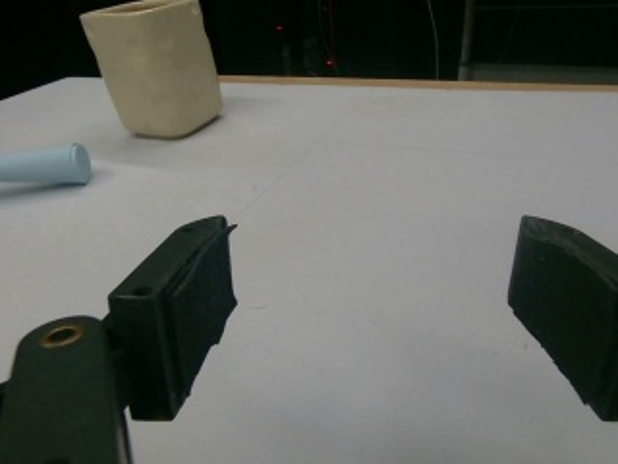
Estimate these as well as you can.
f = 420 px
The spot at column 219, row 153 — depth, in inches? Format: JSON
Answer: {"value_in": 14.2}
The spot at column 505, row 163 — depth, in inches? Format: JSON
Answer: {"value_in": 11.1}
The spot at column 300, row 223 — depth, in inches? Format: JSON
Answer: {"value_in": 10.0}
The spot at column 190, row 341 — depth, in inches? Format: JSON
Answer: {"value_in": 3.1}
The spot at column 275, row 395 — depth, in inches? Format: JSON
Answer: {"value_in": 6.3}
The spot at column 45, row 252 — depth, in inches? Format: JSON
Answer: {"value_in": 10.5}
